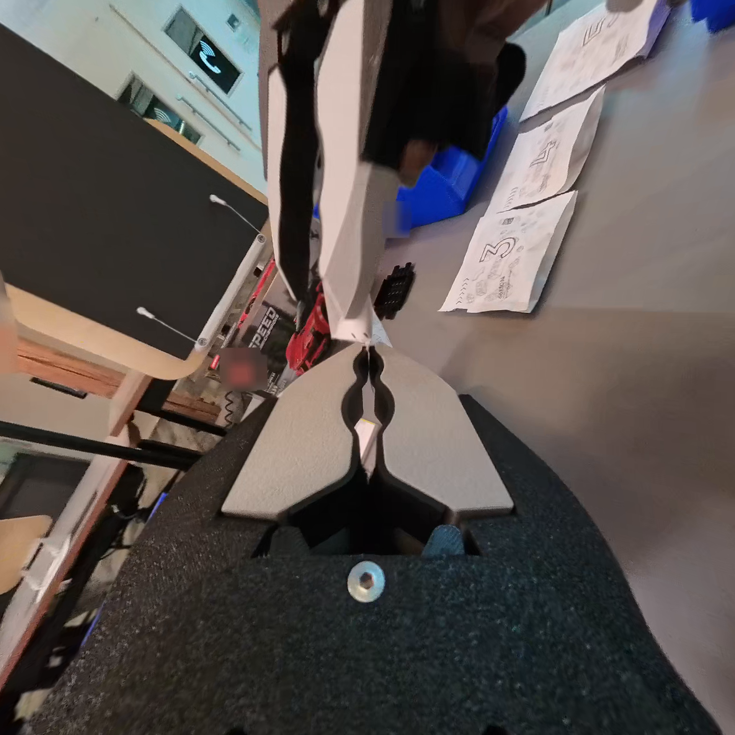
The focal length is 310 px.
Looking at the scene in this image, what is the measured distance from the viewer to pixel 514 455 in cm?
7.6

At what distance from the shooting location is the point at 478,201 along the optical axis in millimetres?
421

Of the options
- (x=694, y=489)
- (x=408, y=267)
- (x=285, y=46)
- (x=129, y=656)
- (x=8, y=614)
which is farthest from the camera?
(x=8, y=614)

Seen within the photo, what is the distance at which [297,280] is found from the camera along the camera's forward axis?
152 millimetres

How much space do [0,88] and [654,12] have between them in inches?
29.59

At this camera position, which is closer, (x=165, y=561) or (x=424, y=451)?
(x=165, y=561)

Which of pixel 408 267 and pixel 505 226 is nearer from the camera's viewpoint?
pixel 505 226

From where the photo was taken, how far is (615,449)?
0.208 metres

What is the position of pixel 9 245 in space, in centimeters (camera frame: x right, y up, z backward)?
(-44.7, 15.2, -38.5)

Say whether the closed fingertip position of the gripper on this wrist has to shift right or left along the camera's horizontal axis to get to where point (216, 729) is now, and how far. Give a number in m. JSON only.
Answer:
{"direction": "left", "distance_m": 0.018}

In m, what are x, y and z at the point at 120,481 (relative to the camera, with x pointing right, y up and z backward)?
(-1.148, -0.528, -1.435)

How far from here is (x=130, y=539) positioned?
2649 mm

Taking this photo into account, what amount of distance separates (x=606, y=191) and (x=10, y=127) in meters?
0.692

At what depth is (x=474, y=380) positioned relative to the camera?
0.305 metres

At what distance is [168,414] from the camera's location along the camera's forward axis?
70.02 inches

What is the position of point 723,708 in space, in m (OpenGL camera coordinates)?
(0.164, -0.156, -0.142)

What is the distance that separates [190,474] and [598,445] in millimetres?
250

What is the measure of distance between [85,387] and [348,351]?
9.036 ft

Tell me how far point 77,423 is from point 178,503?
17.850ft

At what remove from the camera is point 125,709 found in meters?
0.038

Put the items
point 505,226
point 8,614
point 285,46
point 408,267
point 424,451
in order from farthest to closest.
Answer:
point 8,614, point 408,267, point 505,226, point 285,46, point 424,451

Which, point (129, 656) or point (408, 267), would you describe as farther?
point (408, 267)

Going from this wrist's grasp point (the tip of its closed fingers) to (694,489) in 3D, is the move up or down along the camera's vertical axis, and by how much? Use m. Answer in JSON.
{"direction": "down", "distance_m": 0.078}

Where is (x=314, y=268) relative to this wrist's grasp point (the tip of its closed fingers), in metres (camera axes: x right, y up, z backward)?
(-0.079, 0.140, -0.318)

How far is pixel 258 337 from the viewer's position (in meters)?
0.424

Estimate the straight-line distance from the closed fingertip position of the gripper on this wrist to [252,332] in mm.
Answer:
317

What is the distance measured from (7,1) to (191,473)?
5.552 metres
